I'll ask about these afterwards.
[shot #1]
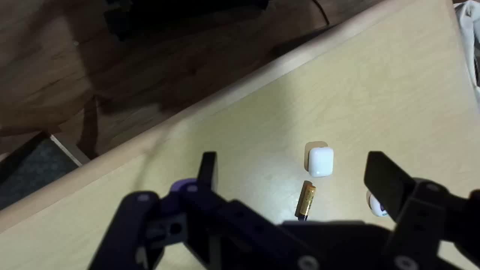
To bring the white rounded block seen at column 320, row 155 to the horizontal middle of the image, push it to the left.
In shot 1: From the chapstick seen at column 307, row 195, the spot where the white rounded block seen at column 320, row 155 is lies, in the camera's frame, 1.6 centimetres to the right, 7.6 centimetres up and 2.6 centimetres back.
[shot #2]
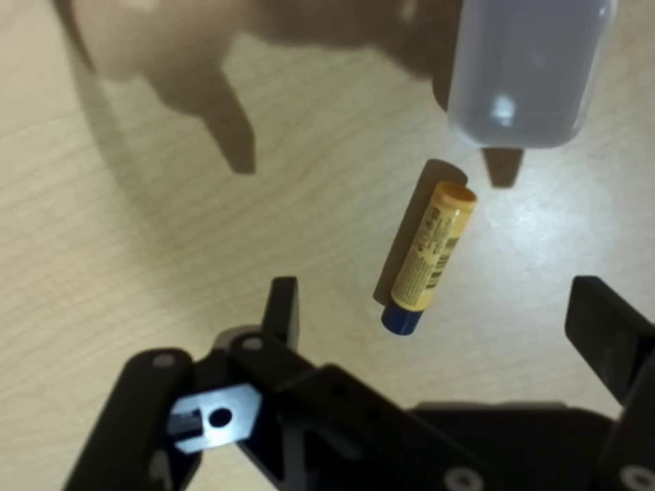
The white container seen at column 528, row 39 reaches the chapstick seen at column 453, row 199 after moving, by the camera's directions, 1.4 centimetres to the left, 4.4 centimetres down and 3.6 centimetres forward.
